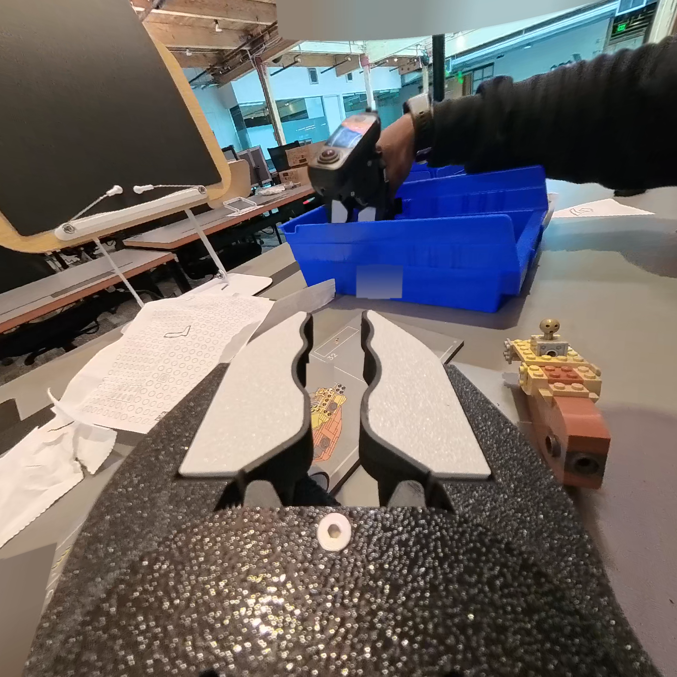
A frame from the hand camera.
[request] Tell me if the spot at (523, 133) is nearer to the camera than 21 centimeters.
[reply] nope
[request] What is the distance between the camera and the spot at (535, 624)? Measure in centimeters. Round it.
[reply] 4 centimeters
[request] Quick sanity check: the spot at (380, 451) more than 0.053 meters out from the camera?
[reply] yep
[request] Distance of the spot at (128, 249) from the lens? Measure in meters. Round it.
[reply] 1.86 meters
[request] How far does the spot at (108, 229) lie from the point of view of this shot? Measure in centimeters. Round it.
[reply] 41 centimeters
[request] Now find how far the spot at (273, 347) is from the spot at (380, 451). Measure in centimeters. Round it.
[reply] 5 centimeters
